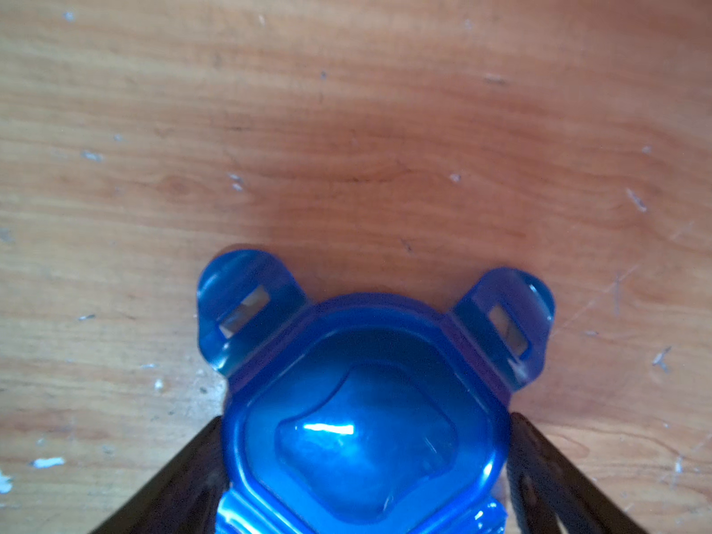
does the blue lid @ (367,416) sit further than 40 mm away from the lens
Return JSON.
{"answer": true}
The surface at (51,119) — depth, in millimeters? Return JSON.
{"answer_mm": 78}
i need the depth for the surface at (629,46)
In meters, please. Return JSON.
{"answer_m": 0.070}
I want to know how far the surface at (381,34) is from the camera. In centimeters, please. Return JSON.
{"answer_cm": 7.1}
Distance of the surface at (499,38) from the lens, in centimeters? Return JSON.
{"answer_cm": 7.0}
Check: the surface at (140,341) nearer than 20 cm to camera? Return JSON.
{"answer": true}
